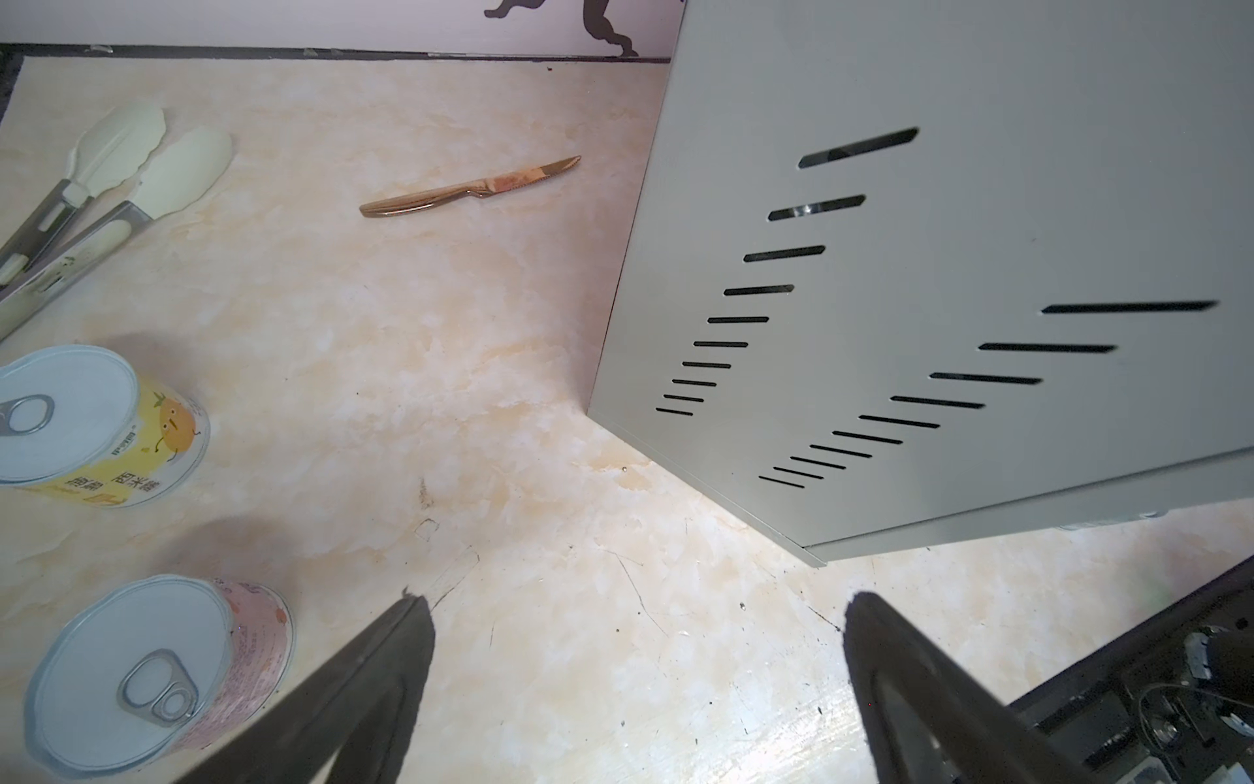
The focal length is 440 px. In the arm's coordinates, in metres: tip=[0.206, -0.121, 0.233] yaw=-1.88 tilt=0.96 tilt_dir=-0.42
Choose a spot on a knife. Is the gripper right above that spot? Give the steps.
Knife: pixel (468, 191)
Where the gripper would land: (576, 624)
Offset right in the picture ≈ -0.122 m
Offset up in the picture ≈ 0.342 m
Picture right, in the arm's axes = (cos(yaw), sin(yaw)) = (cos(-1.88), sin(-1.88)) = (-0.304, -0.953)
Picture up, in the arm's axes = (-sin(yaw), cos(yaw)) = (0.953, -0.304)
Move = offset right × picture right + offset up × picture up = -0.122 × (-0.304, -0.953) + 0.342 × (0.953, -0.304) = (0.363, 0.012) m
Target = tip + move = (0.206, -0.121) + (0.363, 0.012) = (0.569, -0.109) m
Length of the move = √(0.363² + 0.012²) = 0.363 m
Lined up (within 0.02 m)? 0.363 ≥ 0.02, so no
